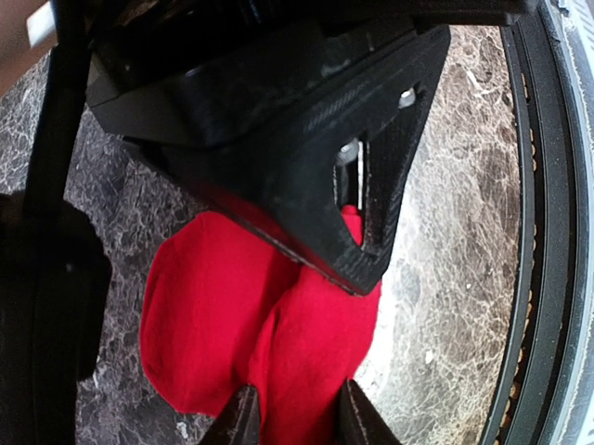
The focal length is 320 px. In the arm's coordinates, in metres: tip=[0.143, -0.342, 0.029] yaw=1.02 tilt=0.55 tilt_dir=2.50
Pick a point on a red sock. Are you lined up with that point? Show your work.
Red sock: at (219, 331)
Spot straight below the gripper: (296, 389)
Offset right in the picture ≈ -0.025 m
Offset up in the picture ≈ 0.016 m
Picture right, in the arm's axes = (cos(yaw), sin(yaw)) = (cos(1.02), sin(1.02)) = (0.523, 0.852)
Picture up, in the arm's axes = (-sin(yaw), cos(yaw)) = (-0.852, 0.523)
Move = offset right × picture right + offset up × picture up = -0.025 × (0.523, 0.852) + 0.016 × (-0.852, 0.523) = (-0.027, -0.013) m
Target = tip + move = (0.143, -0.342) + (-0.027, -0.013) = (0.116, -0.355) m
Length of the move = √((-0.027)² + (-0.013)²) = 0.030 m
Lined up (within 0.02 m)? 0.030 ≥ 0.02, so no
